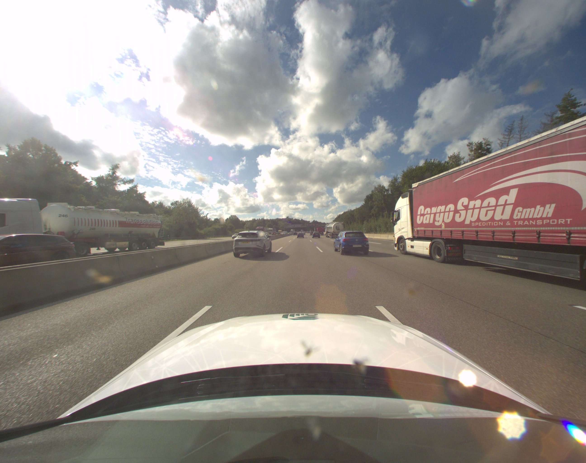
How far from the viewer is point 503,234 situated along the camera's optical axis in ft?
22.6

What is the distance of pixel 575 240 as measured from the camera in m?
5.11

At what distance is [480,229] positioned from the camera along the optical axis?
7755 millimetres

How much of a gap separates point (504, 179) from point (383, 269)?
470 centimetres

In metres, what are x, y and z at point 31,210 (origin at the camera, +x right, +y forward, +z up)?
(-16.07, 13.24, 1.19)

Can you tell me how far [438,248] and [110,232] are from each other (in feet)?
79.6

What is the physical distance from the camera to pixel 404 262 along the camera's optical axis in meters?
10.2

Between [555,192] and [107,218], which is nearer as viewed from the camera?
[555,192]

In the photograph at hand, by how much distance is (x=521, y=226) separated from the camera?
20.7ft

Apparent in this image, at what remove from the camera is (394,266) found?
9259 millimetres

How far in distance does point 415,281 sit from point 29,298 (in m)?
9.61

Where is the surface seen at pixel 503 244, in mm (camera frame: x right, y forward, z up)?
(7095, 7522, -491)

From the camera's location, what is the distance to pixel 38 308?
4.65 metres

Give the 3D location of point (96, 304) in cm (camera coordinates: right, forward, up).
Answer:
(-446, 487, -162)

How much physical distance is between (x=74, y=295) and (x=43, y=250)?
8103 millimetres

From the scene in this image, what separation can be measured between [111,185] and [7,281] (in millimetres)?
63206

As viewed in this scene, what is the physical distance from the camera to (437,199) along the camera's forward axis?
400 inches

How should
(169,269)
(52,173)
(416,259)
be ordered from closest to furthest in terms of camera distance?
(169,269) < (416,259) < (52,173)

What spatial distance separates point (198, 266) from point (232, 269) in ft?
6.90

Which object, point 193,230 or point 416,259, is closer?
point 416,259

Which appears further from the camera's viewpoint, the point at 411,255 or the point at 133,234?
the point at 133,234

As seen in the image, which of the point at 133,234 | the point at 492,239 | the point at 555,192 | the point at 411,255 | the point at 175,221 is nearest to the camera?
the point at 555,192

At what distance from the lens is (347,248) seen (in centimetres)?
1252
